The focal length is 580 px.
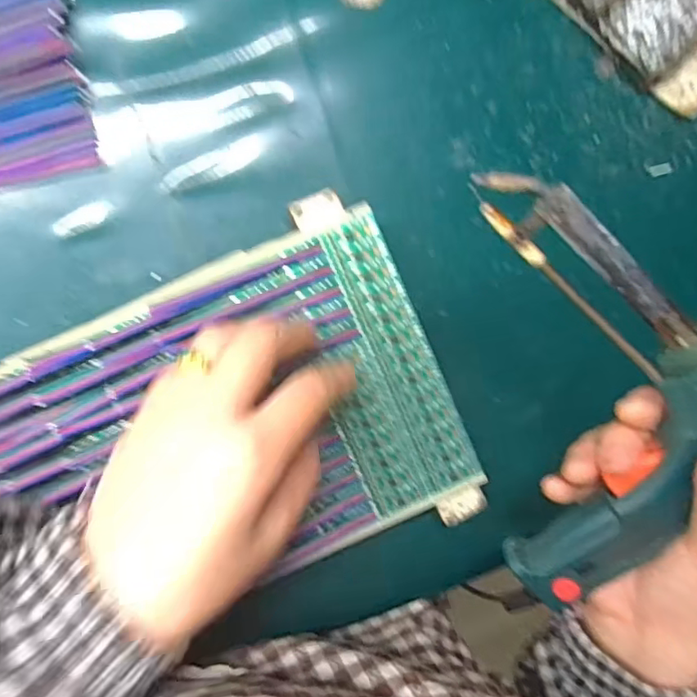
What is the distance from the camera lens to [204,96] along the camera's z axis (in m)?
0.317

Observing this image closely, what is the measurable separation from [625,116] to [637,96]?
1.3 centimetres

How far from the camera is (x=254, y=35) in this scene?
0.318 m

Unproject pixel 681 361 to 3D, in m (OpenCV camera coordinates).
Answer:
(0.133, 0.005, 0.242)

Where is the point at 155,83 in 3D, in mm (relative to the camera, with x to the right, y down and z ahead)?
(-108, -147, 310)

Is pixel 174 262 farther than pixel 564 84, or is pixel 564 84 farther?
pixel 564 84

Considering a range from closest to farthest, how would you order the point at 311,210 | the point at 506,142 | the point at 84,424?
the point at 84,424 → the point at 311,210 → the point at 506,142

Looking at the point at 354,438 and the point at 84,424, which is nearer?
the point at 84,424

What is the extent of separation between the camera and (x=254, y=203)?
1.067ft

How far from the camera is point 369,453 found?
1.049 ft

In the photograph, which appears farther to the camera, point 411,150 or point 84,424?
point 411,150

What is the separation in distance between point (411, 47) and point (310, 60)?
59mm

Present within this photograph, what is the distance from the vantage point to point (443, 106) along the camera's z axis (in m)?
0.337

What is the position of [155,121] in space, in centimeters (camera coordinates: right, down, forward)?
(-10.8, -12.6, 31.2)

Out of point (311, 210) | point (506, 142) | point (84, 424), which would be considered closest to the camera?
point (84, 424)

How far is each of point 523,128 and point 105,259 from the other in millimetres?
254

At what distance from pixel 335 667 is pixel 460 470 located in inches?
4.69

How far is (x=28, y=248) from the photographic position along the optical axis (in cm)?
30.0

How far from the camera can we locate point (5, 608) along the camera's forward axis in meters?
0.201

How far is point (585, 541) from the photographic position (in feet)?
0.913

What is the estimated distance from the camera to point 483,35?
33.7 cm

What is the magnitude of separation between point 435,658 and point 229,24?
36.0 centimetres

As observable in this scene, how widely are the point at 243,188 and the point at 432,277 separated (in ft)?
0.402
